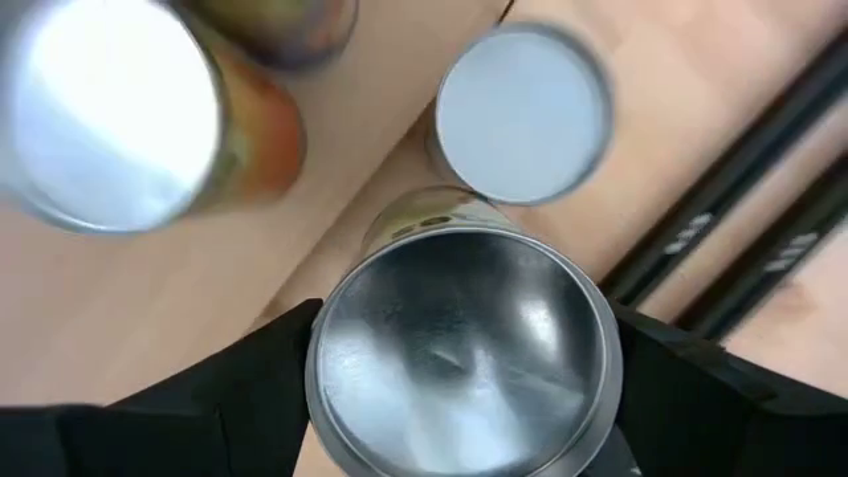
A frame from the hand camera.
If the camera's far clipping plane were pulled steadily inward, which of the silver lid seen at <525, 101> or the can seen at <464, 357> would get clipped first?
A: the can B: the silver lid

B

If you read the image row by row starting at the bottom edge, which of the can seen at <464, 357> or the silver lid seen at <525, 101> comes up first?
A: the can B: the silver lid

A

